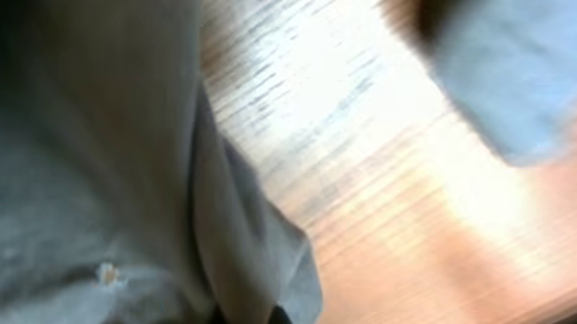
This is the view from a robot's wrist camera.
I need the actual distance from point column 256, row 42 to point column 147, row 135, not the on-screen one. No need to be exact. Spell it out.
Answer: Four centimetres
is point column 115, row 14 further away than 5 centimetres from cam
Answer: Yes
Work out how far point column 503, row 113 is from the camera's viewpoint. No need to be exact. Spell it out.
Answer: Thirteen centimetres
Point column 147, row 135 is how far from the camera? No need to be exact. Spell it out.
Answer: Twelve centimetres
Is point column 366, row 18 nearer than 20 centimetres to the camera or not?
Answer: Yes
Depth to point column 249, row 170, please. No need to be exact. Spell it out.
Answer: Fourteen centimetres
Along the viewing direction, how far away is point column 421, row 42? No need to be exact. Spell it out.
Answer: Thirteen centimetres
